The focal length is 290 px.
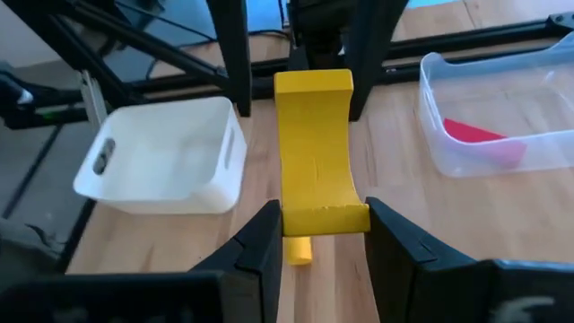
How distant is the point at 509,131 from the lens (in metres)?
0.364

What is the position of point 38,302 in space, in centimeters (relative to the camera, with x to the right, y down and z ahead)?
(-3.2, 1.8, 3.7)

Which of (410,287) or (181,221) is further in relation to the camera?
(181,221)

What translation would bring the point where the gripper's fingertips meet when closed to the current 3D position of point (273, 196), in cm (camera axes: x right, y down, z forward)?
(-3.7, 2.6, 27.8)

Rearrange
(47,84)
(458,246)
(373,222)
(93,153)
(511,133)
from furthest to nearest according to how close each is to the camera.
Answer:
(47,84) > (93,153) > (511,133) > (458,246) > (373,222)

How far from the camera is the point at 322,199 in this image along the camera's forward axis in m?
0.102

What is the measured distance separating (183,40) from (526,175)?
64.9cm

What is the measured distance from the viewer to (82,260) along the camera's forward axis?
395 mm

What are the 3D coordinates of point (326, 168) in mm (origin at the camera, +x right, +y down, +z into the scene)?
(13, 2, 109)

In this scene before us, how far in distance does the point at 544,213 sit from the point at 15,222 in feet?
2.389

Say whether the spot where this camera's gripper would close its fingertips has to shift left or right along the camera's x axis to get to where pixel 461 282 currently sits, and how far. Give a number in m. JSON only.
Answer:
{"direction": "right", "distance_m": 0.018}

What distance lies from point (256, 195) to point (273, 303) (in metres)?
0.311

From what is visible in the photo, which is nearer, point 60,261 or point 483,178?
point 483,178

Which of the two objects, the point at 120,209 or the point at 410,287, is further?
the point at 120,209

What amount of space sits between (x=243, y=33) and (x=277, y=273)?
0.087 m

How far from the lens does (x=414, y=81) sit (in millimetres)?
441

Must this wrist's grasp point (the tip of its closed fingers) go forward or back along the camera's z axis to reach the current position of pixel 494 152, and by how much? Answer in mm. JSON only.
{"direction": "forward", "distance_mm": 184}

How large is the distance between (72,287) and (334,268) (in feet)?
1.029

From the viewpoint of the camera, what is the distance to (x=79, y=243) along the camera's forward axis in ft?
1.346

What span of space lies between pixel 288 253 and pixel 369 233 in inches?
9.55

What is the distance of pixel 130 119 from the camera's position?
1.397ft

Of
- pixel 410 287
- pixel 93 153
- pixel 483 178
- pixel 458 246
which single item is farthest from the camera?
pixel 93 153

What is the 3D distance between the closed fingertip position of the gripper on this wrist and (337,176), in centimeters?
1.5

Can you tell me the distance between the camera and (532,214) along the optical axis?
1.011 feet

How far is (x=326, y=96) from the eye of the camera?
0.112 meters

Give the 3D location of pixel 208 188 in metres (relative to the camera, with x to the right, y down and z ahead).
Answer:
(-0.094, 0.029, 0.325)

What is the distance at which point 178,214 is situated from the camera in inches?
15.86
